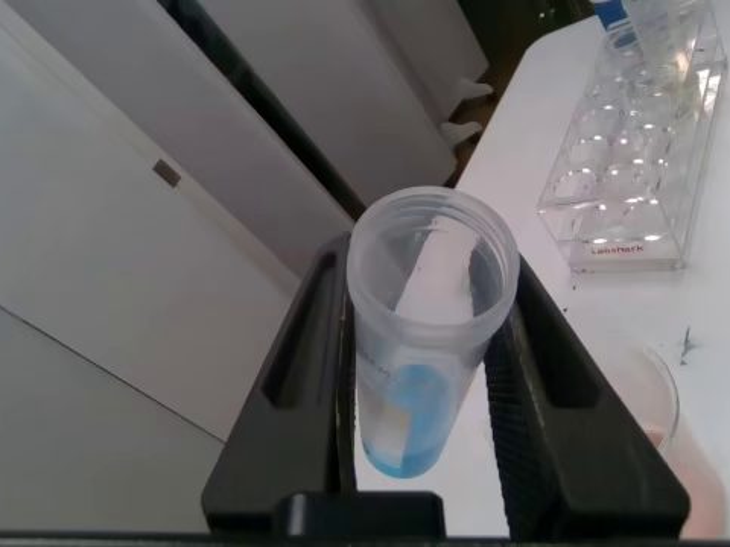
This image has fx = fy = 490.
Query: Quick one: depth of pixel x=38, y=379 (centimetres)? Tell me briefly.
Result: The camera is separated from pixel x=38, y=379 by 88.6 centimetres.
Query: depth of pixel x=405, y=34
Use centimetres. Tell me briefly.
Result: Pixel x=405, y=34 lies at roughly 199.7 centimetres from the camera.
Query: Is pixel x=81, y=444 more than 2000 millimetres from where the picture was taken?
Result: no
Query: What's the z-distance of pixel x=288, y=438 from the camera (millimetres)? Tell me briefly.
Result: Relative to the camera, pixel x=288, y=438 sits at a depth of 73 millimetres.
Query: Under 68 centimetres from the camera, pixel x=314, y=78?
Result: no
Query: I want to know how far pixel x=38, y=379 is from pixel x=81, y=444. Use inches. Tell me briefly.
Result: Taking depth into account, pixel x=38, y=379 and pixel x=81, y=444 are 5.9 inches apart.
